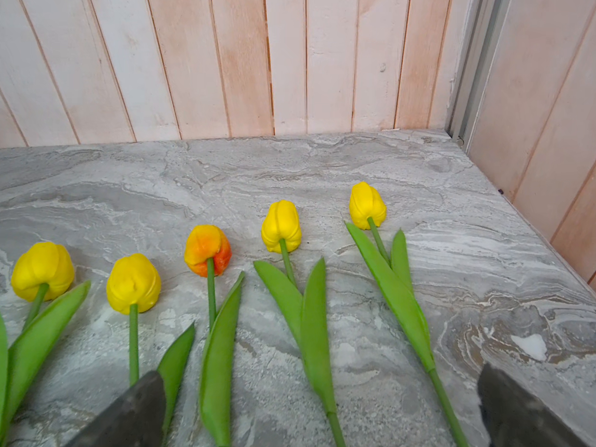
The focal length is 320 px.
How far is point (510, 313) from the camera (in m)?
0.238
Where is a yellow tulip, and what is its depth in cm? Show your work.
Position in the image: (282, 222)
Edges: (261, 230), (299, 223)
Span in pixels = sqrt((299 - 261)**2 + (230 - 223)**2) = 39 px
Actual span ~ 3.2 cm
Depth = focal length * actual span / span in pixels = 320 * 3.2 / 39 = 26.3 cm
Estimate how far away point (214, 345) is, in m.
0.205
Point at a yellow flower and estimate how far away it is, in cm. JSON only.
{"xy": [44, 266], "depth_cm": 24.1}
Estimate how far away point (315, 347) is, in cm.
20.4
